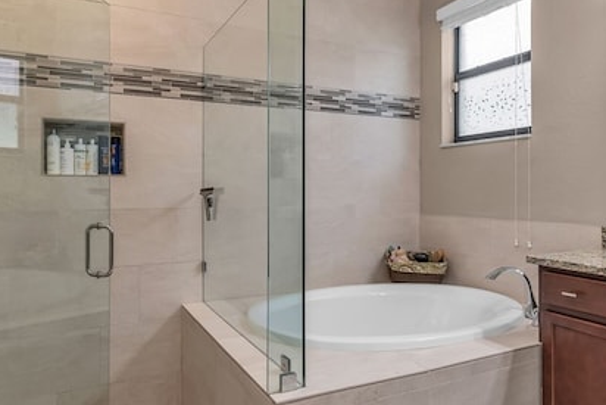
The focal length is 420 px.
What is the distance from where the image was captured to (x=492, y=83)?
2.67 metres

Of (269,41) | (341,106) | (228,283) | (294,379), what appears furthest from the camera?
(341,106)

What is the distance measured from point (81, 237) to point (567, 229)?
2.33 metres

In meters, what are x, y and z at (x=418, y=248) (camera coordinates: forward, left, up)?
(3.05, -0.81, -0.32)

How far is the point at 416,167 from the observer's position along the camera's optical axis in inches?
120

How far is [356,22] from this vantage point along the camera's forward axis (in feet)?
9.21

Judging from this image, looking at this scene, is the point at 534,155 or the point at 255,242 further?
the point at 534,155

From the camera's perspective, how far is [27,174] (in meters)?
1.64

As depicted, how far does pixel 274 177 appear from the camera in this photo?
4.91ft

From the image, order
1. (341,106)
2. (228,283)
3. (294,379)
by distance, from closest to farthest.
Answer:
(294,379)
(228,283)
(341,106)

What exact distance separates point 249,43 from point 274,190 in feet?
2.67

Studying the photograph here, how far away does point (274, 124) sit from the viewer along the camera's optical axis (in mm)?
1498

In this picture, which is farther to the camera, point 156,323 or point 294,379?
point 156,323

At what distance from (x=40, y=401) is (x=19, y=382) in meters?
0.12

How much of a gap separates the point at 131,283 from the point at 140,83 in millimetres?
1057

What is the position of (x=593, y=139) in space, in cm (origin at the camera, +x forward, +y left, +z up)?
(210, -137, 30)

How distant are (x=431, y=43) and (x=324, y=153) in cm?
111

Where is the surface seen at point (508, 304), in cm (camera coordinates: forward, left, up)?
(230, -108, -54)

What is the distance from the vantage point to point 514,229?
8.01ft

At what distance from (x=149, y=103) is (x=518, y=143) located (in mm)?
2044

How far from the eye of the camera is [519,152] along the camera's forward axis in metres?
2.43

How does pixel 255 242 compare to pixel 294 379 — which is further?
pixel 255 242

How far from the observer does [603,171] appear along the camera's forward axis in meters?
2.07
